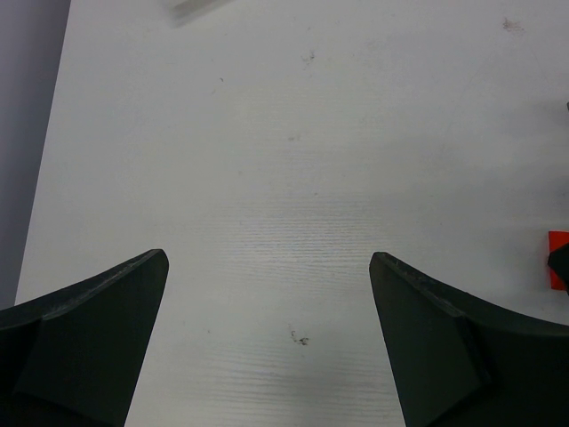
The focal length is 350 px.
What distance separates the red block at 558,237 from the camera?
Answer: 285 mm
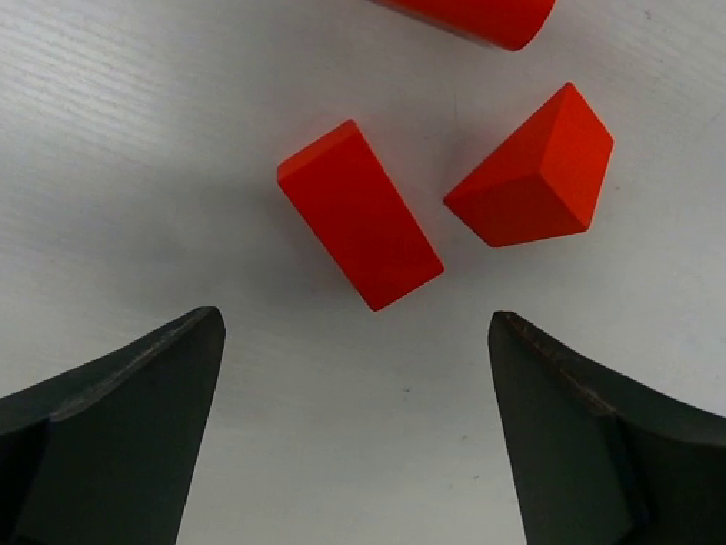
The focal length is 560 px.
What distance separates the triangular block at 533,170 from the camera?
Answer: 139 mm
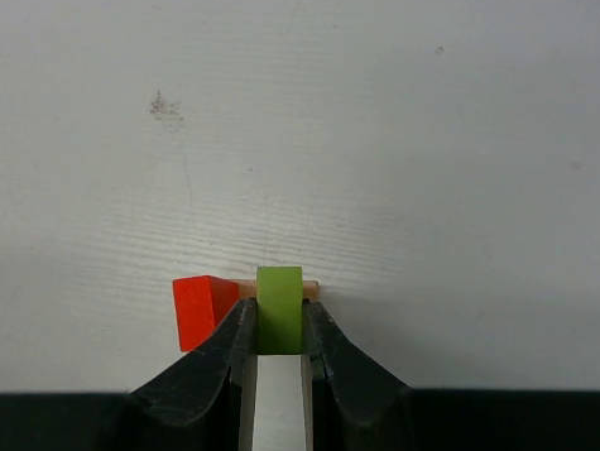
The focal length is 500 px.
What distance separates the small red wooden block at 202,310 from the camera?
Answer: 162 mm
